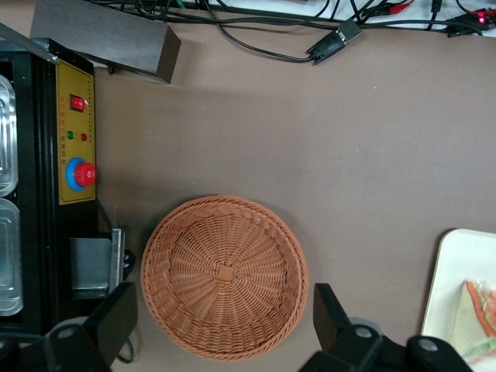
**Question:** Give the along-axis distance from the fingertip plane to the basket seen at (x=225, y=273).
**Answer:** 14.4 in.

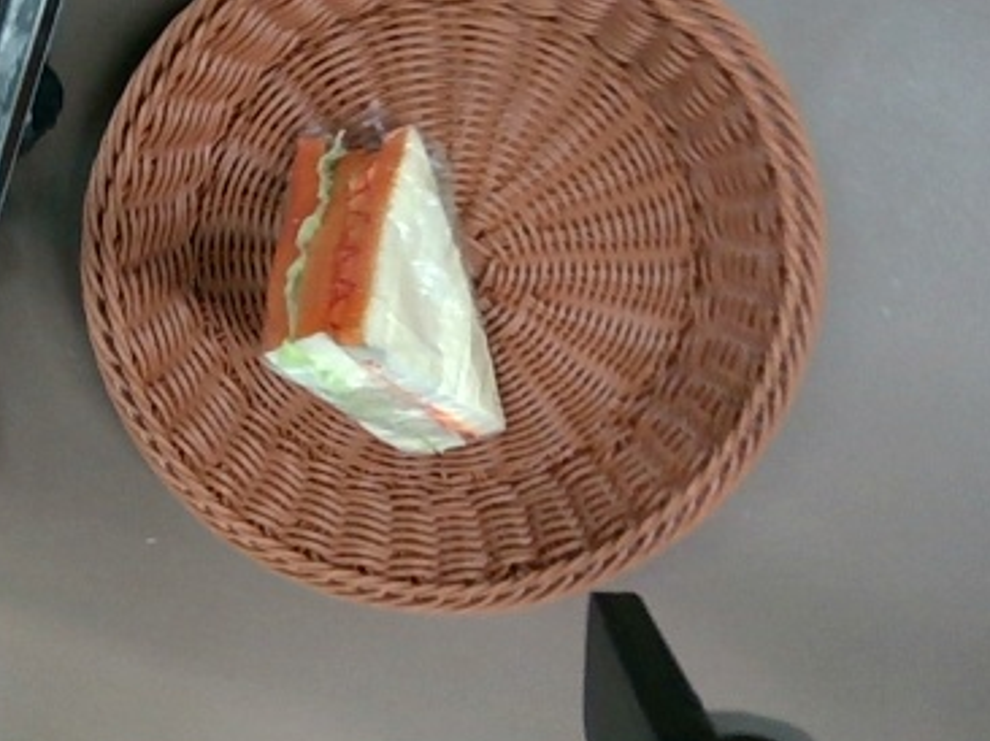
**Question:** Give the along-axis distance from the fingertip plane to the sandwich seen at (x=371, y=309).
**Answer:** 7.3 in.

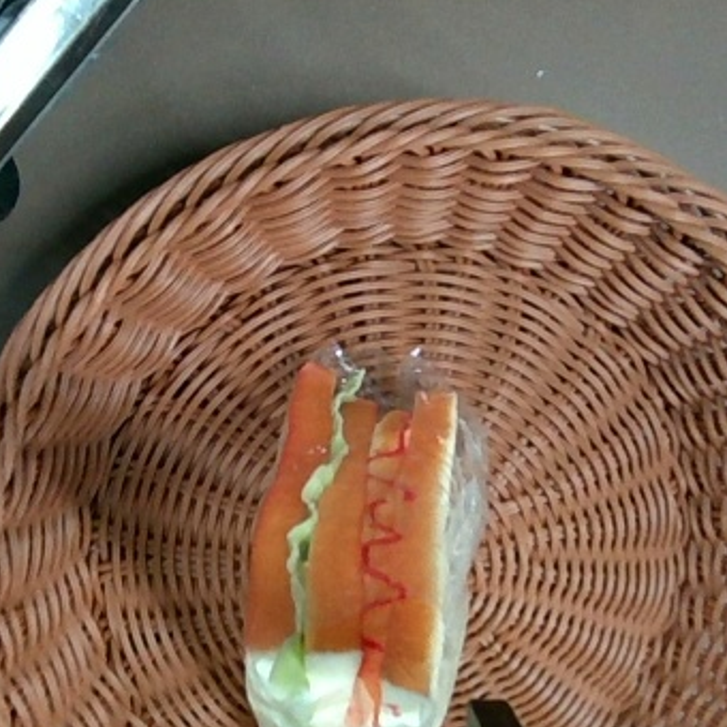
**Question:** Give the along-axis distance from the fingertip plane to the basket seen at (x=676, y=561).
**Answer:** 5.7 in.

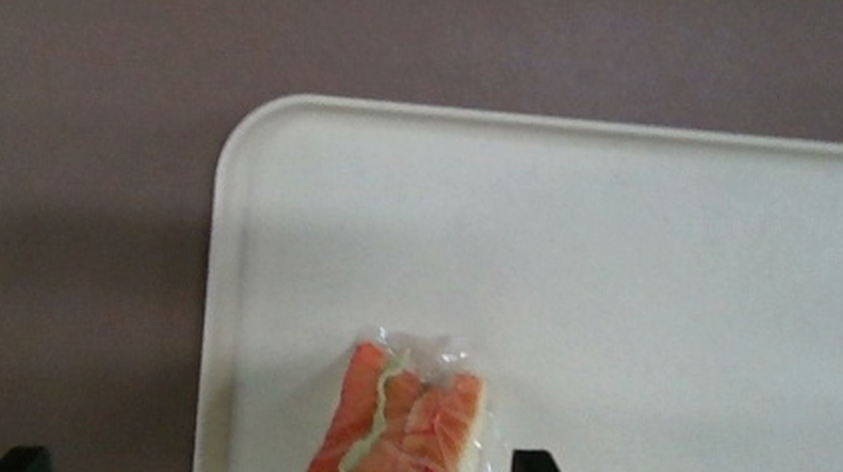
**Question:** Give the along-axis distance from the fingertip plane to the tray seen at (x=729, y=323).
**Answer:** 5.2 in.

